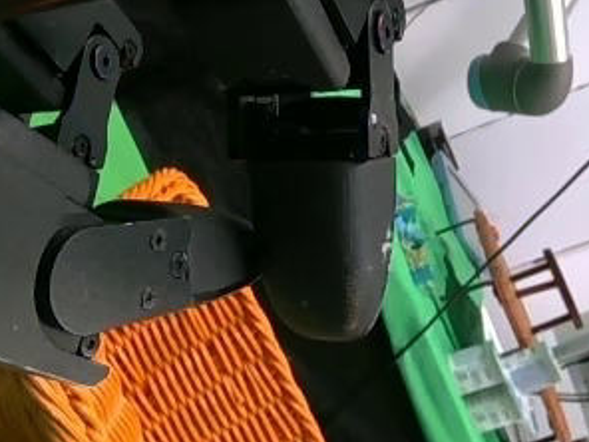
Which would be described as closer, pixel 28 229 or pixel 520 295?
pixel 28 229

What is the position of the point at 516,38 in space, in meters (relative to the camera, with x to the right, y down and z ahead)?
(0.452, -0.372, 1.564)

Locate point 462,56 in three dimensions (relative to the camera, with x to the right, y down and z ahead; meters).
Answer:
(0.433, -0.424, 1.984)

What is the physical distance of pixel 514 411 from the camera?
1.00 metres

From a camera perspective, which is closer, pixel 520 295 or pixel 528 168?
pixel 520 295

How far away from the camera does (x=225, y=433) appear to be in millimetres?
445

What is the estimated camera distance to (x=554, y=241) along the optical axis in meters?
2.11

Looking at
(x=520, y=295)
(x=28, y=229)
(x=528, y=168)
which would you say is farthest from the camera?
(x=528, y=168)

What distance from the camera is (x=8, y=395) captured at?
269 mm

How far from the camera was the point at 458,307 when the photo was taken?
1148 millimetres

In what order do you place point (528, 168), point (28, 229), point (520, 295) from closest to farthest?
1. point (28, 229)
2. point (520, 295)
3. point (528, 168)

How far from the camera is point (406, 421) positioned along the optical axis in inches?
38.16

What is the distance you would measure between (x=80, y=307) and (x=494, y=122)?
6.776ft

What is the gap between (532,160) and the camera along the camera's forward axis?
2.11m

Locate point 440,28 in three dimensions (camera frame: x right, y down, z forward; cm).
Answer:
(37.4, -49.2, 196.2)

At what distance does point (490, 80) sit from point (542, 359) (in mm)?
750

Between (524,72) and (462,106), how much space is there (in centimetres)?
51.2

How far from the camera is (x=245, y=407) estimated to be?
44.5cm

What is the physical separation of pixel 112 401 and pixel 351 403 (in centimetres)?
59.2

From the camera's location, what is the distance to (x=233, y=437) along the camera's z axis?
44.7cm

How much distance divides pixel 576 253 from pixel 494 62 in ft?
2.47

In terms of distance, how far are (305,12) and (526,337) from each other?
1000mm
